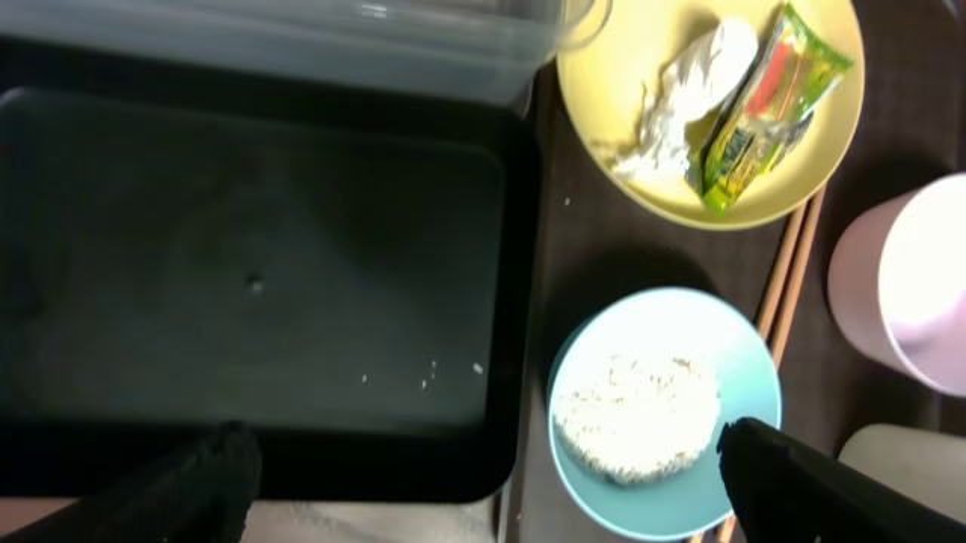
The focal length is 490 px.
- To tow the light blue round bowl seen at <666, 322> toward the nearer side edge of the picture, do you pull it left?
- No
- Which of the image's two halves, right or left, should you print if you want the part of the light blue round bowl seen at <666, 322> in the print?
- Right
